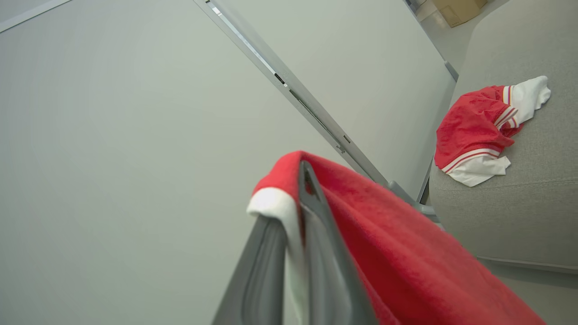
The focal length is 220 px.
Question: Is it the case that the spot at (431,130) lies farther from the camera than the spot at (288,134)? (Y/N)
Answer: Y

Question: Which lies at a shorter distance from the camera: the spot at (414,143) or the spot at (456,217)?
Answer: the spot at (456,217)

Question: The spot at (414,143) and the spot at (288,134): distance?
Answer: 64.4 cm

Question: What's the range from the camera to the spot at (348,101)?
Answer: 84.5 cm

